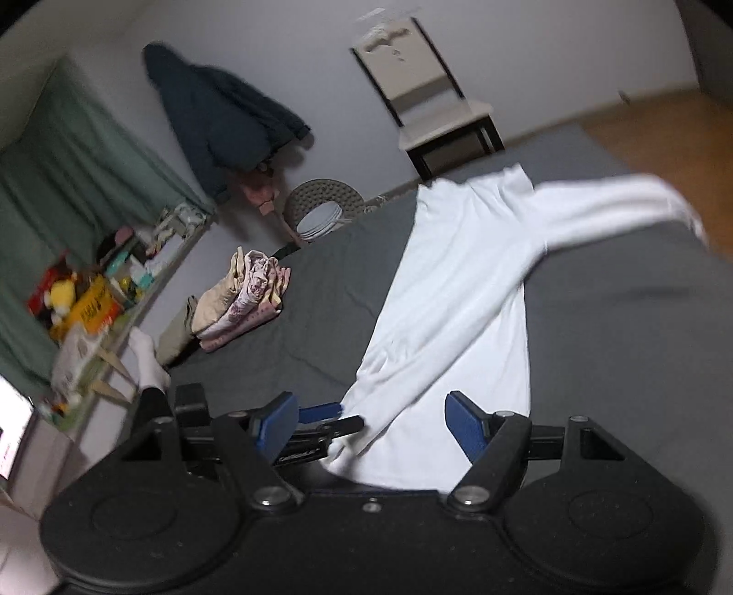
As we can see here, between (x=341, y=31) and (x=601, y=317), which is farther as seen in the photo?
(x=341, y=31)

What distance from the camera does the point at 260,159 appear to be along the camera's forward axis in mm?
1364

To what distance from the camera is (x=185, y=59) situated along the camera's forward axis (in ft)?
3.93

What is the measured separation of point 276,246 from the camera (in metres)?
1.94

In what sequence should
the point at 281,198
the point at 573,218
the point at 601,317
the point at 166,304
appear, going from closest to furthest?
the point at 601,317, the point at 573,218, the point at 166,304, the point at 281,198

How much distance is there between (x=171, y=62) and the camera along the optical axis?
1040 mm

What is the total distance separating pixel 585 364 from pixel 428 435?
0.18 metres

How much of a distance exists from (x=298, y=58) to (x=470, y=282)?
156.9 centimetres

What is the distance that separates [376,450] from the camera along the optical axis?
0.35 metres

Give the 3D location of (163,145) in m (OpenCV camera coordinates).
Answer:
(-1.059, -0.860, 1.309)

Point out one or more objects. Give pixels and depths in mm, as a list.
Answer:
- shirt (458, 284): 455 mm
- white sock (146, 361): 664 mm

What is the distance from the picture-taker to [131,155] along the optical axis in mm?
1152

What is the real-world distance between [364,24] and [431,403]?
168.3 centimetres

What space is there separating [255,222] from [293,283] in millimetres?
1306

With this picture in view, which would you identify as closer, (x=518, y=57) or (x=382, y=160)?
(x=518, y=57)

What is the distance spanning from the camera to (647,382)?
0.23m

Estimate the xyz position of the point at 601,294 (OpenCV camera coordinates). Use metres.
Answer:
(0.256, -0.026, 0.322)

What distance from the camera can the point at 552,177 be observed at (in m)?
0.51
